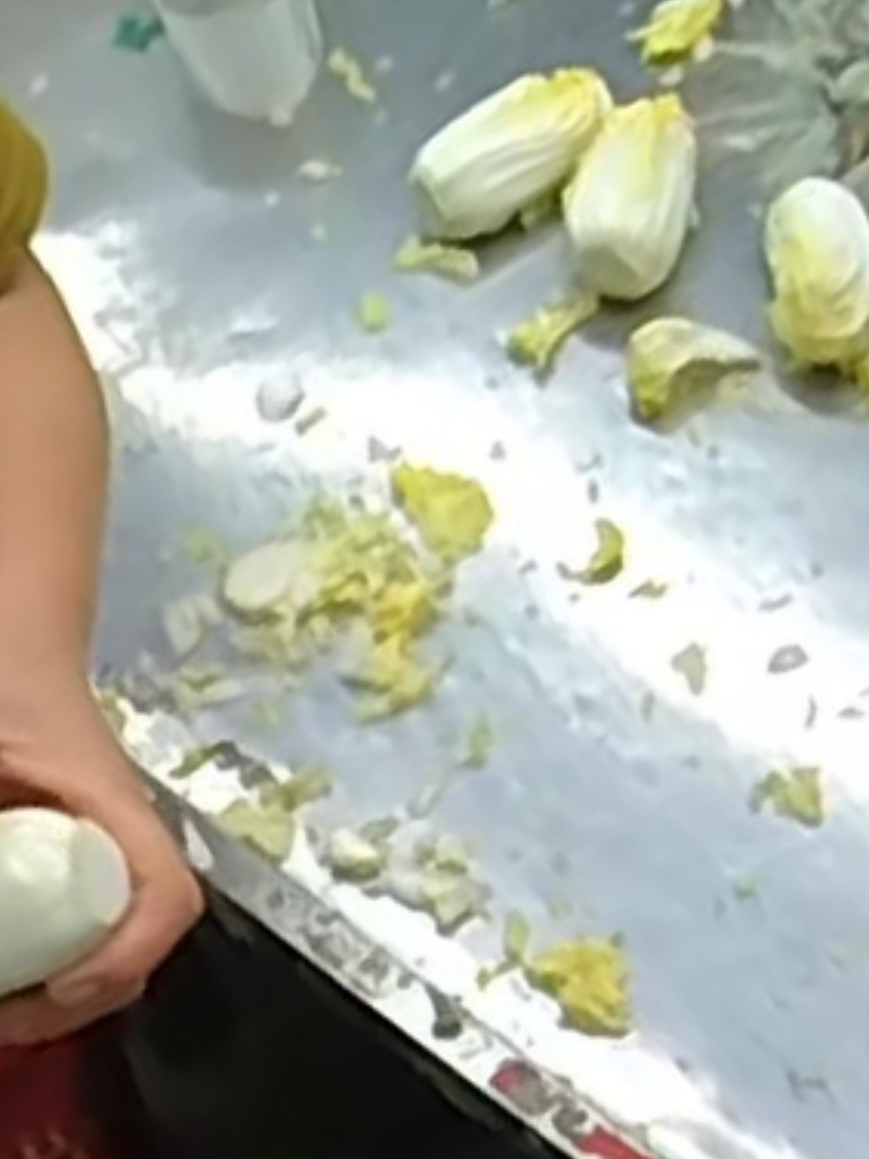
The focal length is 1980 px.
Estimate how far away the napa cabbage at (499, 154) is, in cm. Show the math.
Edge pixels: (421, 222), (606, 84)
True size ≈ 11.2 cm
Size in pixels = √((606 - 421)² + (222 - 84)²) = 231 px
Distance = focal length · true size / size in pixels = 1980 · 11.2 / 231 = 96.0 cm
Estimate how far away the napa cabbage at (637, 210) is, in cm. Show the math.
Edge pixels: (637, 99), (629, 303)
True size ≈ 9.7 cm
Size in pixels = √((637 - 629)² + (303 - 99)²) = 204 px
Distance = focal length · true size / size in pixels = 1980 · 9.7 / 204 = 94.1 cm
